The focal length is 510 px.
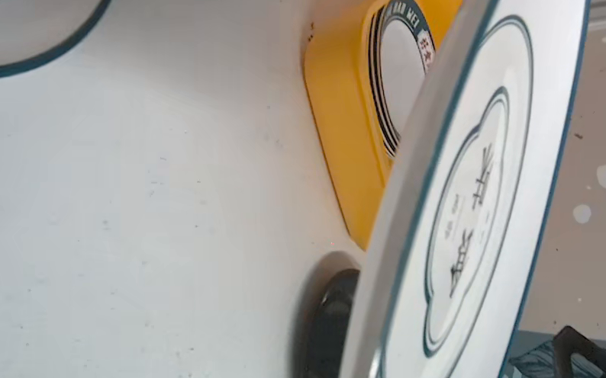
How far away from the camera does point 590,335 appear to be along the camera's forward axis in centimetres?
67.6

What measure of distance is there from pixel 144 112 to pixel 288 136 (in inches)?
5.91

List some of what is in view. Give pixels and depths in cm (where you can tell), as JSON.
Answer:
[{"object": "yellow plastic bin", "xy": [345, 88], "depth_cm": 42.5}, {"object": "white thin-rimmed plate", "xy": [472, 184]}]

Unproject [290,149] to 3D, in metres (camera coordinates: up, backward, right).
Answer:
(0.034, -0.443, -0.009)

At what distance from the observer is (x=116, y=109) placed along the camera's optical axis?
0.980 ft

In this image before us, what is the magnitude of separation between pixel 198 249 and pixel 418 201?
28.8 cm

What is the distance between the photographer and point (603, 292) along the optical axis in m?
0.669

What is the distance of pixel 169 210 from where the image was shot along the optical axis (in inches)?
13.06

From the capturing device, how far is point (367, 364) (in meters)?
0.081

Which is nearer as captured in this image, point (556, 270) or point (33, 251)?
point (33, 251)

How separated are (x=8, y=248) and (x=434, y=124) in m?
0.233

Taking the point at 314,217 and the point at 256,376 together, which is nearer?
the point at 256,376

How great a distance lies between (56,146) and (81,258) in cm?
5.6

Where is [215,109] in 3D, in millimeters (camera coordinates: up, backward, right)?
(55, -366, -61)

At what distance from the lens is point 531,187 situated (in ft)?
0.553

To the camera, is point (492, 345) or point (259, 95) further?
point (259, 95)

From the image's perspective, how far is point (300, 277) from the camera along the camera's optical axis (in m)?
0.454

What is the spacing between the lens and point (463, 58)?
83mm
